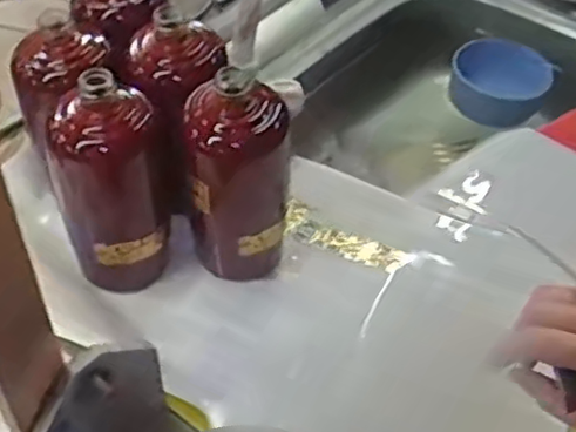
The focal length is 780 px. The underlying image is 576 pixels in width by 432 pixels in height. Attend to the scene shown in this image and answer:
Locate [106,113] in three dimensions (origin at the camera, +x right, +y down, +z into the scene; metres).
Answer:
(-0.126, -0.071, 0.536)

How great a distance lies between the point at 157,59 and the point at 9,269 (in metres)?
0.270

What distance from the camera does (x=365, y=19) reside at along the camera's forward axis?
3.322 feet

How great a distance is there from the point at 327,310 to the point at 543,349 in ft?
0.685

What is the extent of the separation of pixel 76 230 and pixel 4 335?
0.804 feet

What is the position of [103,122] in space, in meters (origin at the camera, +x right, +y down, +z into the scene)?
(-0.129, -0.065, 0.540)

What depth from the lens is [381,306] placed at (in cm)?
63.3

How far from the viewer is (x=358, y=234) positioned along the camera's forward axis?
717 mm

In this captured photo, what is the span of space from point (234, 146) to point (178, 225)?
0.178 metres

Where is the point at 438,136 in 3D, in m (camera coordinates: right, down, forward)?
(0.185, -0.098, 0.966)

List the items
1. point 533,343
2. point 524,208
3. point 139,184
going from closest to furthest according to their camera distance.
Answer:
point 533,343
point 139,184
point 524,208

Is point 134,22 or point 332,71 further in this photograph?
point 332,71

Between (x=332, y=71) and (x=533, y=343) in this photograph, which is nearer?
(x=533, y=343)

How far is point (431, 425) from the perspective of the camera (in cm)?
60.2

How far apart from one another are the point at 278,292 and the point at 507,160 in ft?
0.953

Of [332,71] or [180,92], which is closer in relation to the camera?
[180,92]

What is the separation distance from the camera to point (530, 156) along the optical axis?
79.2cm

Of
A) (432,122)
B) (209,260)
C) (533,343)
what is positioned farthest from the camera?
(432,122)

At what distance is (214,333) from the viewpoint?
2.044 feet

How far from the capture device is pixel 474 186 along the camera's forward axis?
0.754 m

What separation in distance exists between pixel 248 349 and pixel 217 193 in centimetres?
12.8

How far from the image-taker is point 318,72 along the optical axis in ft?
3.345

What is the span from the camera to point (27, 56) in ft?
1.924
